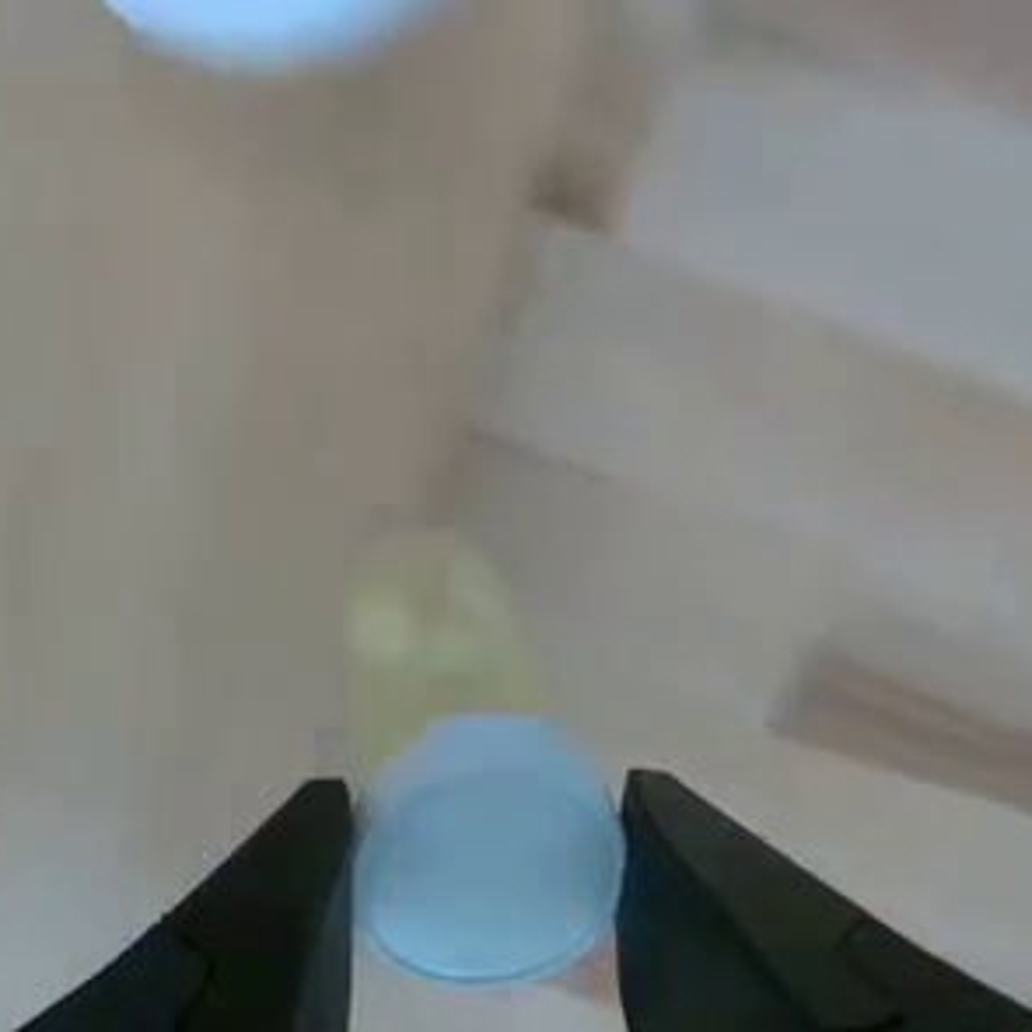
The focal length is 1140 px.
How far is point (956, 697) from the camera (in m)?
0.260
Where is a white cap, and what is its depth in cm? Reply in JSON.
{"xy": [484, 872], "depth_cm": 9.9}
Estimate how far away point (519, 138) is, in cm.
16.8
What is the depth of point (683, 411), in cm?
23.0
